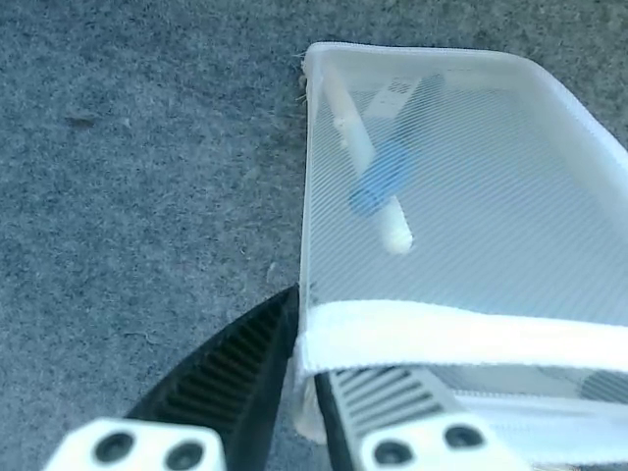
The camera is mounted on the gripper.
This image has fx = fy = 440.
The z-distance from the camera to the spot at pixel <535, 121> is 9.6 inches.
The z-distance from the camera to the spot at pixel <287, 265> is 10.8 inches.
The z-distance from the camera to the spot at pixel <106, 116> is 10.5 inches.
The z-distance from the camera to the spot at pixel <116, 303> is 10.9 inches.
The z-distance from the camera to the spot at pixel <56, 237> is 10.8 inches.
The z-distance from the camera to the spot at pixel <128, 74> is 10.4 inches.
